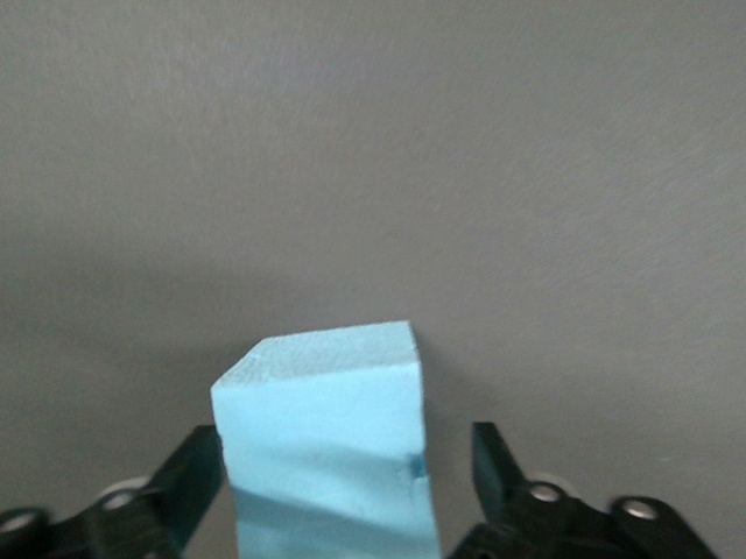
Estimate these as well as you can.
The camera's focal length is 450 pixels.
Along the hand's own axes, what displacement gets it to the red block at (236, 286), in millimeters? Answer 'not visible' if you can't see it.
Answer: not visible
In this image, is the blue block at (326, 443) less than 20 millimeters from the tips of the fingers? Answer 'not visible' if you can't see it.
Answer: no
